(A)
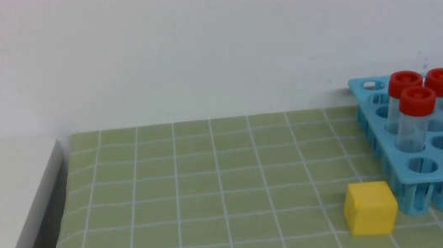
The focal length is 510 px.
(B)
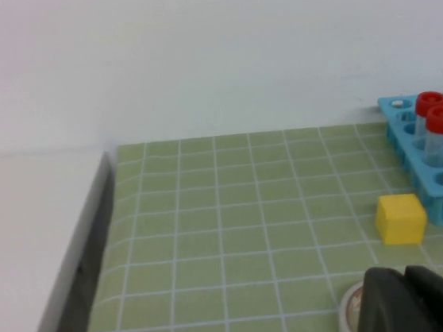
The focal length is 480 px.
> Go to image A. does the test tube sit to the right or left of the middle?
right
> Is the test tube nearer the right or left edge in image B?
right
